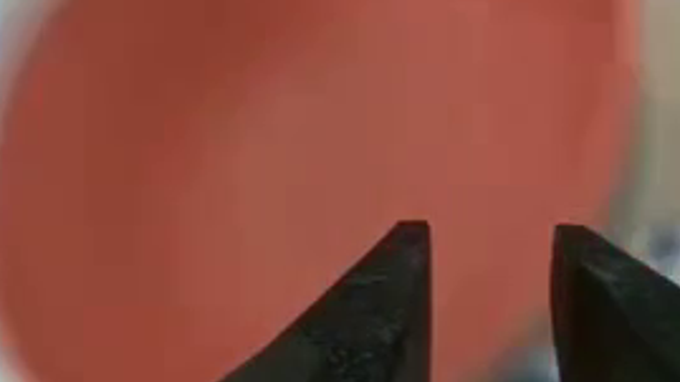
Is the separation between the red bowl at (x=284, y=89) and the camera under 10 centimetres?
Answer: no
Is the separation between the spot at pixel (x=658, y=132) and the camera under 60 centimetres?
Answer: yes
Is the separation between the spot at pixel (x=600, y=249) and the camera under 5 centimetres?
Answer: no
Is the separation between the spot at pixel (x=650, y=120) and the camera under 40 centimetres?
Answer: yes
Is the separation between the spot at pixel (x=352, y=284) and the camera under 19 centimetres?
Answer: yes
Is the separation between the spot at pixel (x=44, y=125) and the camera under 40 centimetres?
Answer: yes
